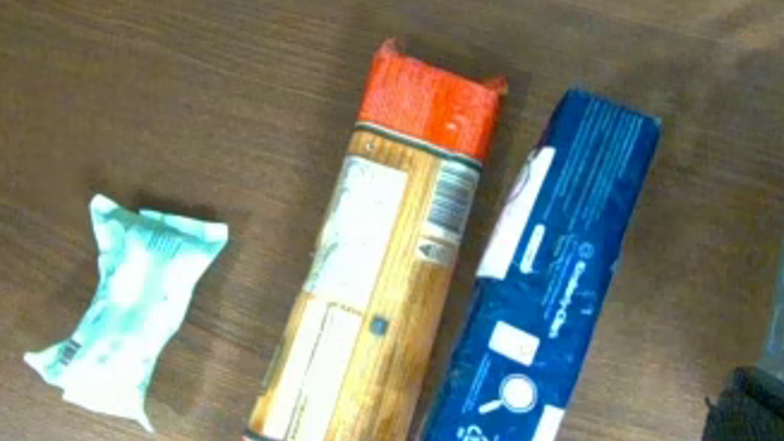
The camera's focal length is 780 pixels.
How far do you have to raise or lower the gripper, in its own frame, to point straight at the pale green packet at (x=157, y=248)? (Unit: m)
Move the gripper 0.182 m down.
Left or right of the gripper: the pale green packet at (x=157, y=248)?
Looks like left.
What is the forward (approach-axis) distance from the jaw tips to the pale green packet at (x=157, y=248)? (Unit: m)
0.305 m from the fingertips.
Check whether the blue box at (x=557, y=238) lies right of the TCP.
Yes.
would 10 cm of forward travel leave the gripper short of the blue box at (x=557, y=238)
Yes.
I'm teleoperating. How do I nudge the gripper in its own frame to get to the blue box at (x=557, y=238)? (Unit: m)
It's 0.110 m right, 0.143 m down and 0.258 m forward in the gripper's frame.
